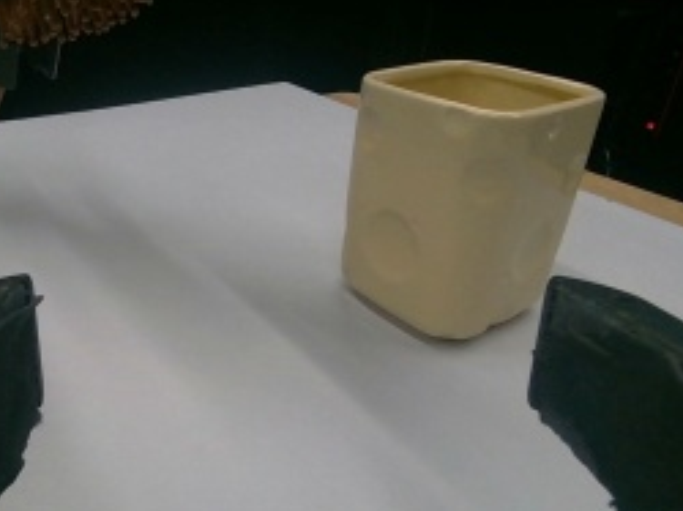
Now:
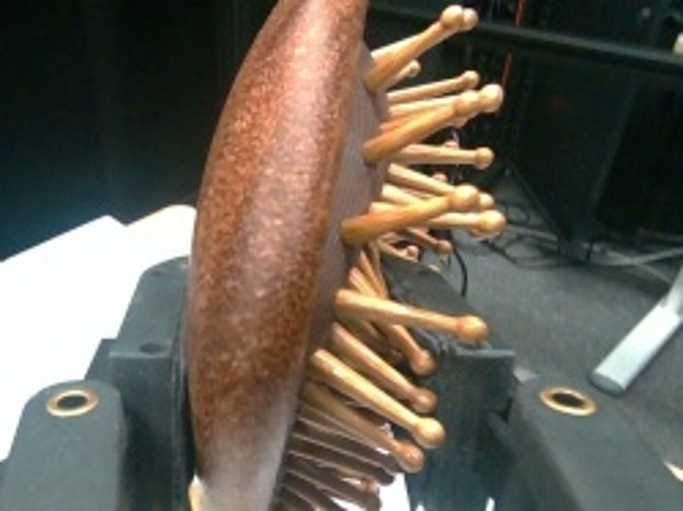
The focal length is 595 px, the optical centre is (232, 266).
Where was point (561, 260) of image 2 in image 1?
out of view
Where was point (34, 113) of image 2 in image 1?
[201, 53]
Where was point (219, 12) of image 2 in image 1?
out of view
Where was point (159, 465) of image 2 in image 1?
on the gripper
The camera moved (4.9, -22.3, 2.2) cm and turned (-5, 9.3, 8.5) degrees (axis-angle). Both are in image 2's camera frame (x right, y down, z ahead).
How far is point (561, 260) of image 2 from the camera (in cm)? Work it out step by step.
Same point in image 1: out of view, so can't triangulate
Depth by eye ≈ 171.1 cm
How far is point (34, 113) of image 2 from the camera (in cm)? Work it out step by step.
Same point in image 1: (201, 53)
Lens distortion: small
Without the rotation = (201, 53) rotated by (5, -9.3, -8.5) degrees = (62, 1)
Shift in y = 1 - 113 = -112 px
Pixels from centre = 1 - 266 = -265 px
Depth = (focal length · move down - pixels from centre · move ahead) / shift = (595 · (-22.3) - (-265) · 2.2) / (-112) = (-13268.5 - (-583)) / (-112) = -12685.5 / (-112) = 113.3 cm
